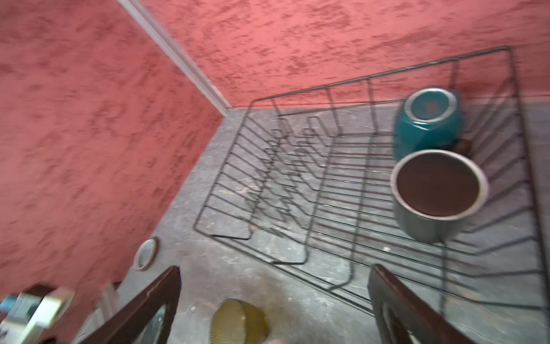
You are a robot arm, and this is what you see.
To reach the teal cup located at [428, 122] from the image centre, should the gripper move towards or away from the image's left edge?
Away from.
In a top-bottom mirrored copy of this photo, which side shows the teal cup located at [428, 122], right or left?
Right.
Reading the camera's view from left to right, is the gripper reached before the black cup located at [437, 191]?
Yes.
